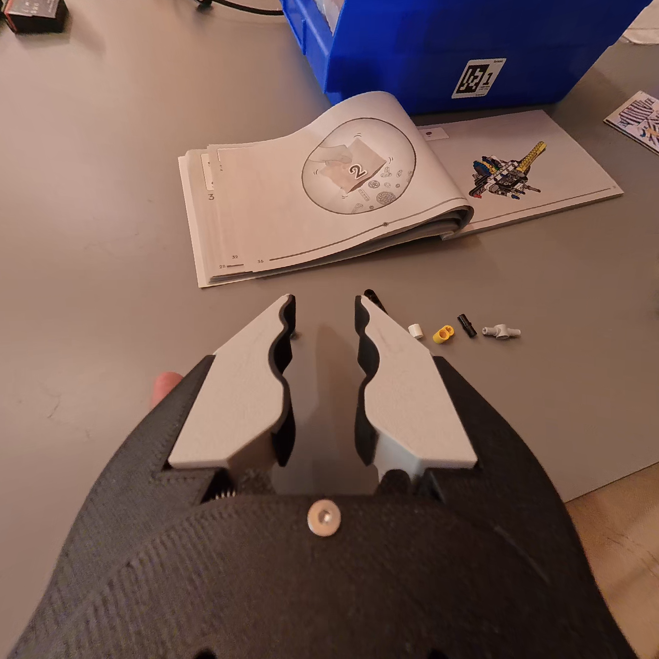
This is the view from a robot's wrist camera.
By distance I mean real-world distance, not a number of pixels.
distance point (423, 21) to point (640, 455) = 13 in.
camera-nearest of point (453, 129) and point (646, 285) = Point (646, 285).
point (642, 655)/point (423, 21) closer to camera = Point (642, 655).
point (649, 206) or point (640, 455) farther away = Point (649, 206).
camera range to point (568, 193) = 10 in.
